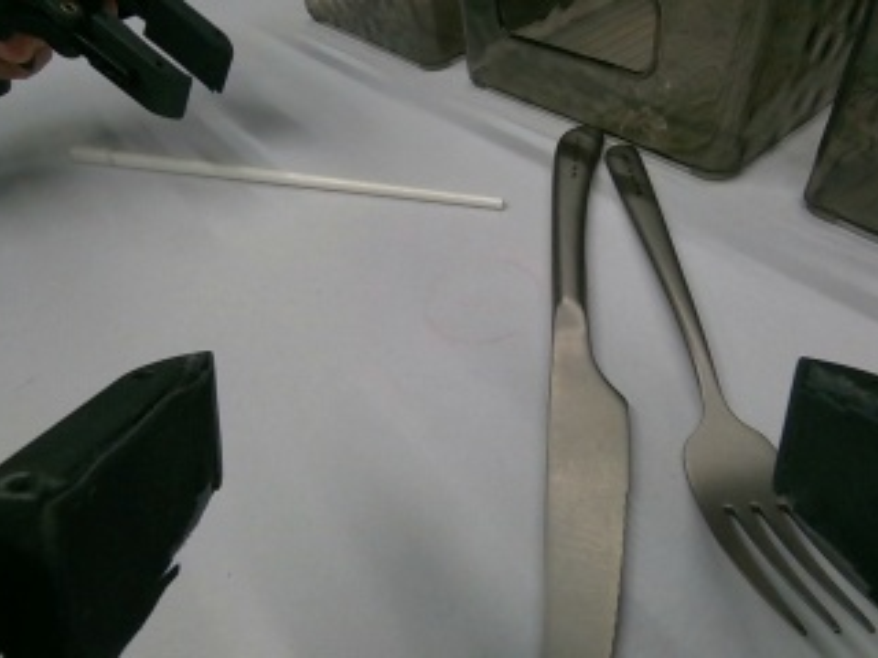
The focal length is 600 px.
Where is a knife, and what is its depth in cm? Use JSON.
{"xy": [588, 445], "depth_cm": 15.5}
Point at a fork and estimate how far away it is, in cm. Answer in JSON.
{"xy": [728, 453], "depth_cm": 14.7}
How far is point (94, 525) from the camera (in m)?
0.06
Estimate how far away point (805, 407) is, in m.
0.08
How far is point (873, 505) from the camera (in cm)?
7.1
